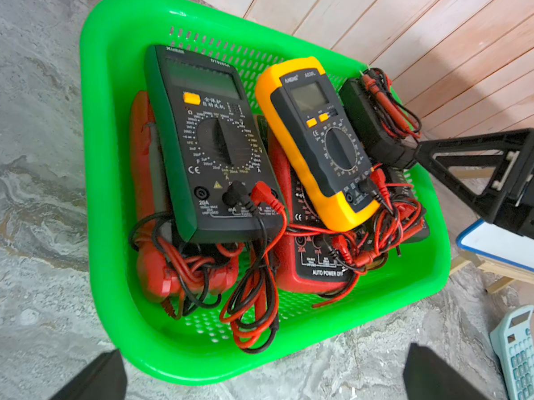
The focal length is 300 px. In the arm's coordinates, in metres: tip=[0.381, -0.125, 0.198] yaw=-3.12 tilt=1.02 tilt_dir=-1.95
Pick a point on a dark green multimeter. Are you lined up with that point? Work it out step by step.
Dark green multimeter: pixel (214, 154)
Spot straight below the gripper: (177, 352)
Error right in the picture ≈ 0.011 m
Error up in the picture ≈ 0.118 m
Picture right, in the arm's axes = (cos(yaw), sin(yaw)) = (cos(-3.12), sin(-3.12)) = (-1.000, -0.022)
Picture up, in the arm's axes = (-sin(yaw), cos(yaw)) = (0.022, -1.000)
Move = error right * picture right + error up * picture up = 0.011 * (-1.000, -0.022) + 0.118 * (0.022, -1.000) = (-0.008, -0.118) m
New position = tip + move = (0.381, -0.125) + (-0.008, -0.118) = (0.373, -0.243) m
Length of the move = sqrt((-0.008)^2 + (-0.118)^2) = 0.118 m
Lined up (within 0.02 m)? 0.118 >= 0.02, so no
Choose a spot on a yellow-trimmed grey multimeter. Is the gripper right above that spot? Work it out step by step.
Yellow-trimmed grey multimeter: pixel (294, 92)
Spot straight below the gripper: (177, 352)
Error right in the picture ≈ 0.063 m
Error up in the picture ≈ 0.174 m
Picture right, in the arm's axes = (cos(yaw), sin(yaw)) = (cos(-3.12), sin(-3.12)) = (-1.000, -0.022)
Picture up, in the arm's axes = (-sin(yaw), cos(yaw)) = (0.022, -1.000)
Move = error right * picture right + error up * picture up = 0.063 * (-1.000, -0.022) + 0.174 * (0.022, -1.000) = (-0.059, -0.175) m
New position = tip + move = (0.381, -0.125) + (-0.059, -0.175) = (0.322, -0.300) m
Length of the move = sqrt((-0.059)^2 + (-0.175)^2) = 0.185 m
Lined up (within 0.02 m)? 0.185 >= 0.02, so no
